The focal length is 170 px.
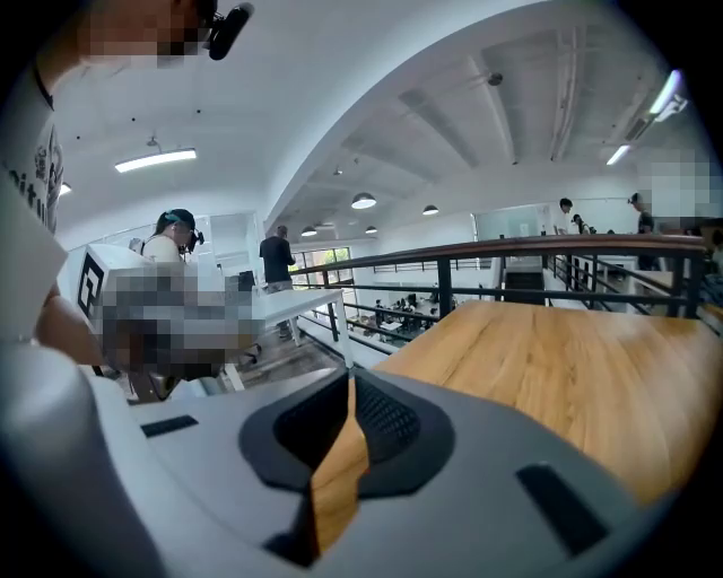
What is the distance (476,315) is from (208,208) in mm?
3884

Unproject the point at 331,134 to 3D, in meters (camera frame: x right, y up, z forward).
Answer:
(-0.182, 1.305, 1.165)

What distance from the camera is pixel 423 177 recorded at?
4538 millimetres

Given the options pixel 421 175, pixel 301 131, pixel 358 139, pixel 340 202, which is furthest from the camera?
pixel 340 202

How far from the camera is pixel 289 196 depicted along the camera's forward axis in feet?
7.51

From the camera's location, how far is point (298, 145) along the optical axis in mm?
1536

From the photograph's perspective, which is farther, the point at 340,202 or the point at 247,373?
the point at 340,202

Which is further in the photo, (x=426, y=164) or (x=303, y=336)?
(x=426, y=164)

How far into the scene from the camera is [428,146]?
10.075 feet

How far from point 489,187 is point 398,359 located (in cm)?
623.2

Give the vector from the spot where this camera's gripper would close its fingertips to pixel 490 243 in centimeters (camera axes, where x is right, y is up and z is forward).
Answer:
(60.8, 24.5, 50.6)

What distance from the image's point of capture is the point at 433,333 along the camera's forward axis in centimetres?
43.4

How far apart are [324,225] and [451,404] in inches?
258.75

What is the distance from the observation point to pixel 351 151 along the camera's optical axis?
10.076 feet

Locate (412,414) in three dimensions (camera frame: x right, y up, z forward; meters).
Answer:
(0.026, -0.056, 0.062)

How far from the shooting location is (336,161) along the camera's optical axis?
335.5cm

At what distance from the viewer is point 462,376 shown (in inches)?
10.07

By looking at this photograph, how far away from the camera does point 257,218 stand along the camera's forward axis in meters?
2.98

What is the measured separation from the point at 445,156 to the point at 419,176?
1.08 meters

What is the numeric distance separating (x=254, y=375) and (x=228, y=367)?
1109 millimetres

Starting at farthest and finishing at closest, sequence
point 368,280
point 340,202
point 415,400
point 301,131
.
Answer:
point 368,280, point 340,202, point 301,131, point 415,400

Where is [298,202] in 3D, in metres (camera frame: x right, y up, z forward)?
(-1.757, 2.757, 5.082)

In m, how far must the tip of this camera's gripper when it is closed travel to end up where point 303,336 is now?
2.59

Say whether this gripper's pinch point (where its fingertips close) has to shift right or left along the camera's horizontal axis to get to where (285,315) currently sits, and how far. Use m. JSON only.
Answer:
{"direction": "left", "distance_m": 0.415}

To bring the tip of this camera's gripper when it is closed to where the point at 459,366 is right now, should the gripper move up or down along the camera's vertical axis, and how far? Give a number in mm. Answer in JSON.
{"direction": "down", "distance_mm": 102}

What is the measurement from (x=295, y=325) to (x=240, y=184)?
2835 millimetres

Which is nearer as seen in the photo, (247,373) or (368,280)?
(247,373)
